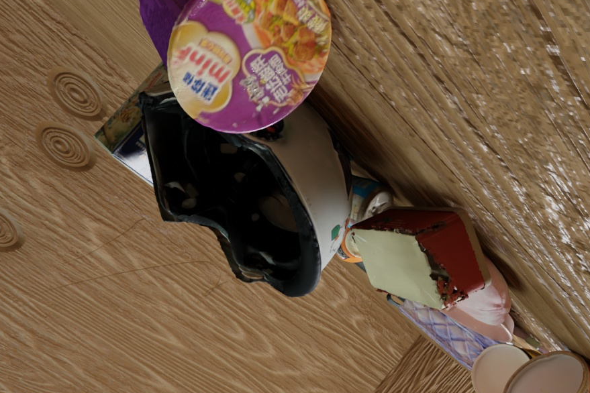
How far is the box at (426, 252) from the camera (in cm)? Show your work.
Edges: (351, 253), (483, 253)
True size ≈ 13.7 cm
Size in the image = 483 - 351 = 132 px
Focal length ≈ 620 px
Distance from the camera = focal length * true size / size in the image = 620 * 13.7 / 132 = 64.3 cm
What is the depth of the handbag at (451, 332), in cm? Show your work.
Edges: (392, 301), (484, 349)
True size ≈ 18.2 cm
Size in the image = sqrt((484 - 392)^2 + (349 - 301)^2) = 104 px
Distance from the camera = focal length * true size / size in the image = 620 * 18.2 / 104 = 108.5 cm
